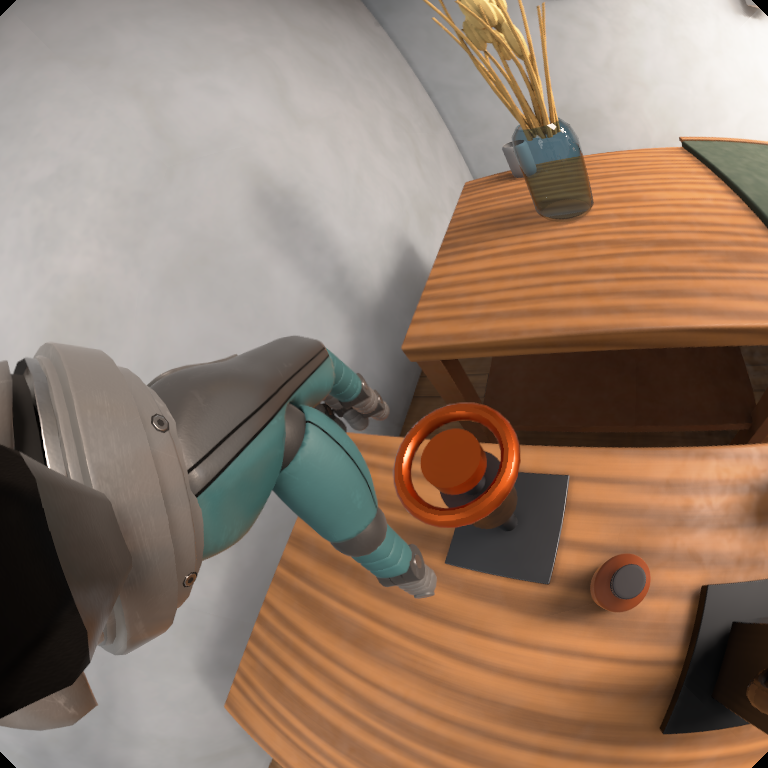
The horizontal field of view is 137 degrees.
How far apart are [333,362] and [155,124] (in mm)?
1129

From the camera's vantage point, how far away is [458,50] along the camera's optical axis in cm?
164.4

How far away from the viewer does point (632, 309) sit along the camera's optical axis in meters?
0.48

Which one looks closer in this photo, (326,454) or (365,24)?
(326,454)

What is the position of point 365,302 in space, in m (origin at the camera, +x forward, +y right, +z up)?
(1.379, -0.081, 0.359)

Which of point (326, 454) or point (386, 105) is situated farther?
point (386, 105)

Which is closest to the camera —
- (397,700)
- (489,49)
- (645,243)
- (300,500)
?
(300,500)

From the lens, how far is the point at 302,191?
1.08 meters

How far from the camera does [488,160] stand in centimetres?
254.8

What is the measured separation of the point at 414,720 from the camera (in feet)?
0.91

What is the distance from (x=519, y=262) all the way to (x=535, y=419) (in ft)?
1.65

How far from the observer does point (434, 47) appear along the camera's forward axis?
1.68m

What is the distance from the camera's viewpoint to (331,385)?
0.412 feet

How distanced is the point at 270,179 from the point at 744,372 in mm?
1778

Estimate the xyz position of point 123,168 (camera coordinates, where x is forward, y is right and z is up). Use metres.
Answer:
(0.537, -0.728, 0.602)

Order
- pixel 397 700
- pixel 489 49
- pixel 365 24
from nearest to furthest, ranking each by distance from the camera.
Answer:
pixel 397 700 → pixel 365 24 → pixel 489 49

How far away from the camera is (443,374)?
817mm

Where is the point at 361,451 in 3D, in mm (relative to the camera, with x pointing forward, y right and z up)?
(647, -46, -139)

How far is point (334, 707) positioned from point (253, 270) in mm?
1134

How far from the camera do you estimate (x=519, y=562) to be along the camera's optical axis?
0.36 m

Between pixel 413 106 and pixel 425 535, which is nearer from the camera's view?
pixel 425 535

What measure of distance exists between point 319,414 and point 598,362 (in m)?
1.13

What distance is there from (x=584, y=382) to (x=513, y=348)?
0.49 m
